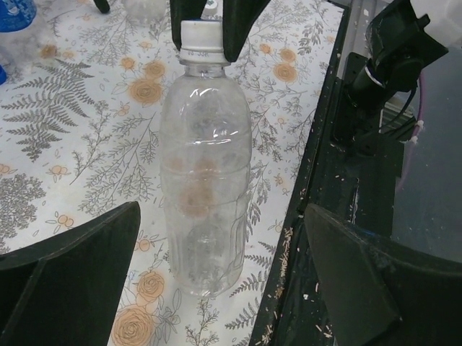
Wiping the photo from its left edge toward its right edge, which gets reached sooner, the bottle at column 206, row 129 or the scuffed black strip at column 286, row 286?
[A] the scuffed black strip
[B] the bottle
B
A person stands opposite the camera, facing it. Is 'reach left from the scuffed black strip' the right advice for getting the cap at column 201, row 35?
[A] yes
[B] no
B
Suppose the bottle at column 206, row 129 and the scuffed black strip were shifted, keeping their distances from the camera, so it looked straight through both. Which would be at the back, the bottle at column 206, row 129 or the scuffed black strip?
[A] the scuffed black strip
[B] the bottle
A
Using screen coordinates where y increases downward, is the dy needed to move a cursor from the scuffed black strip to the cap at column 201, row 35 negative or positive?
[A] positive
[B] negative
B
